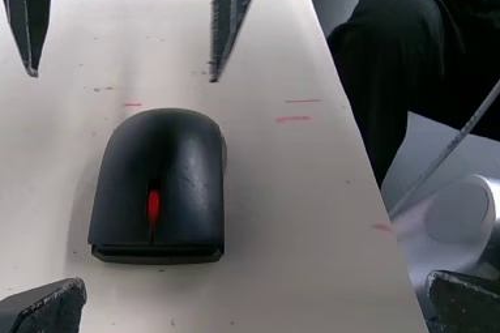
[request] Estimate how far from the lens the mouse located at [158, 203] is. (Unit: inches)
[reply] 8.6
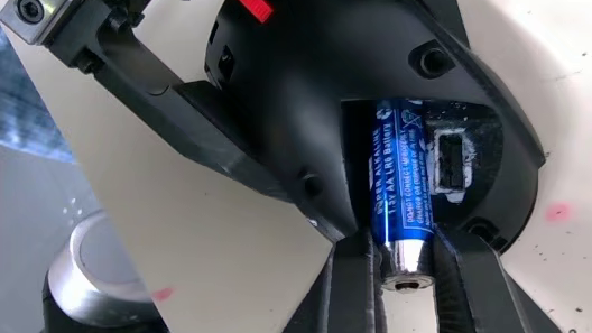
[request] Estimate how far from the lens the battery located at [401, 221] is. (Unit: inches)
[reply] 3.9
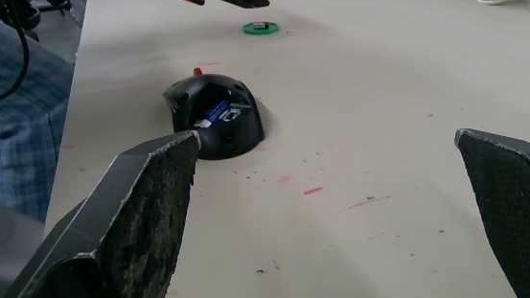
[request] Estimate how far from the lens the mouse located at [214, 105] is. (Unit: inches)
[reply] 10.2
